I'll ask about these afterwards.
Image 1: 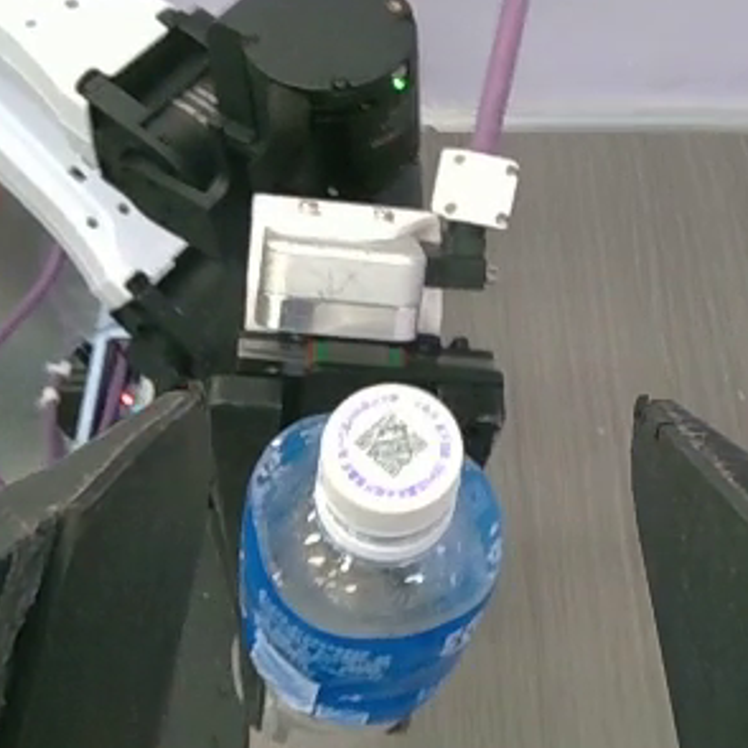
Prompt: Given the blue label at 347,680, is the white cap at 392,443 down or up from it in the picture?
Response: Up

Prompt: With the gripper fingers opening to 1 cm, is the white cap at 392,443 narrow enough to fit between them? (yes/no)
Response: No

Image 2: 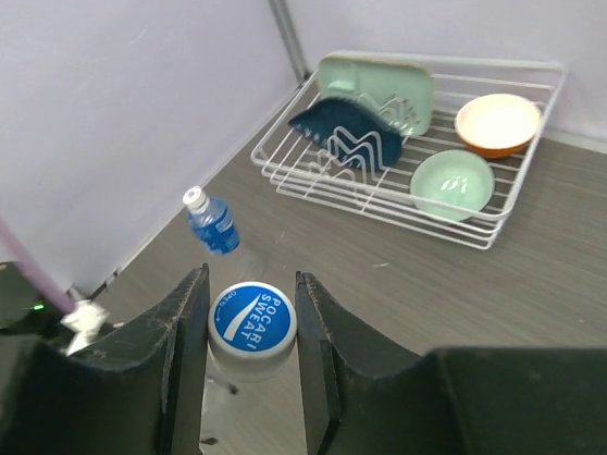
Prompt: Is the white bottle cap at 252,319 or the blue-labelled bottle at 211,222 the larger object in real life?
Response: The blue-labelled bottle

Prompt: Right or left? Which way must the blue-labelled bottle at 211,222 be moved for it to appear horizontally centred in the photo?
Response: Right

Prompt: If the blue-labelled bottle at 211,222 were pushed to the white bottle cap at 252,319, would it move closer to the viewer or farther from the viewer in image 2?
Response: Closer

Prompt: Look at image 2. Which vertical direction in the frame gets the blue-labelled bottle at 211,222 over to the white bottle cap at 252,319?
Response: Down

